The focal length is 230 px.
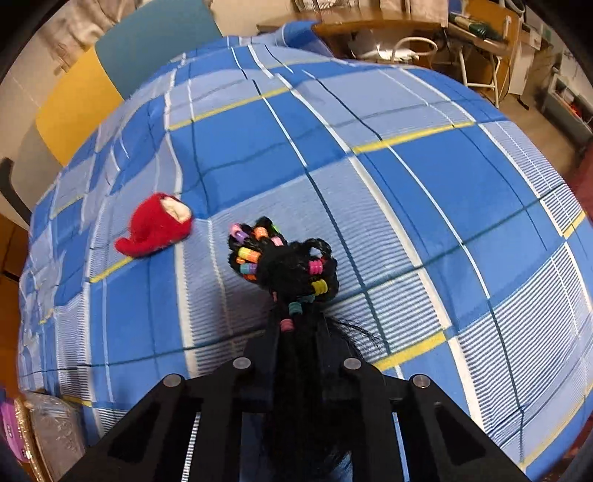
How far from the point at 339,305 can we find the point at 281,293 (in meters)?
0.040

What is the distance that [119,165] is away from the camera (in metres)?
0.307

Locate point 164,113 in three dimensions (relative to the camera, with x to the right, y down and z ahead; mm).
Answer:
(-191, -214, 242)

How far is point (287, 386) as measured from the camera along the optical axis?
0.086 m

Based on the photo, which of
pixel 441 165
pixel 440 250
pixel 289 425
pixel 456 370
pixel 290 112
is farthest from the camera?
pixel 290 112

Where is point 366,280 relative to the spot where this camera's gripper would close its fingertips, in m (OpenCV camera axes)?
(0.044, -0.023, 0.009)

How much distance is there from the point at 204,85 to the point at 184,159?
0.533 feet

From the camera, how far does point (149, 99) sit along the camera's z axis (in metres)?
0.273

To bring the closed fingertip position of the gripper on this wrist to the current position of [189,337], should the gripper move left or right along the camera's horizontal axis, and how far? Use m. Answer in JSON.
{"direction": "left", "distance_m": 0.081}

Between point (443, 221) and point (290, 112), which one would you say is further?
point (290, 112)

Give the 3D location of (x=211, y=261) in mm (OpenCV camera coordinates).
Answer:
(-65, 2, 171)

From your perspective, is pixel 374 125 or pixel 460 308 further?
pixel 374 125

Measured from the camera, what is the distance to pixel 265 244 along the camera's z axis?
0.429ft

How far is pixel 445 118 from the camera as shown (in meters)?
0.172

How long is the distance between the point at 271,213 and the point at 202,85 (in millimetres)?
283

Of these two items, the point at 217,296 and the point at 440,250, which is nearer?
the point at 440,250

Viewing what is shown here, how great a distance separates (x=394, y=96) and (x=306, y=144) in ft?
0.444

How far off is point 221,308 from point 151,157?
262 millimetres

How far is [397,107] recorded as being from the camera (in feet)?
0.620

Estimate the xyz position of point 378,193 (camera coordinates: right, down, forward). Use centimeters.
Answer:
(6.3, -5.0, 15.8)

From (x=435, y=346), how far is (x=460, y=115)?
248 millimetres

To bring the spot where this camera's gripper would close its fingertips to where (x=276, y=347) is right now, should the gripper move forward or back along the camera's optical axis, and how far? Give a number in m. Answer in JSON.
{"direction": "back", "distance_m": 0.039}

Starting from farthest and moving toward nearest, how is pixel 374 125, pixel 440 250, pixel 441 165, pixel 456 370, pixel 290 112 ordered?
pixel 290 112 > pixel 374 125 > pixel 441 165 > pixel 440 250 > pixel 456 370

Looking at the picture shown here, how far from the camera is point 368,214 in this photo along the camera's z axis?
15.4 cm

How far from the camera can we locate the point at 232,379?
6.9cm

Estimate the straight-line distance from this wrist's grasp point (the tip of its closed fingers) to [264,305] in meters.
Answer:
0.029

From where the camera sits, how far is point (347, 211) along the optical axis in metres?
0.158
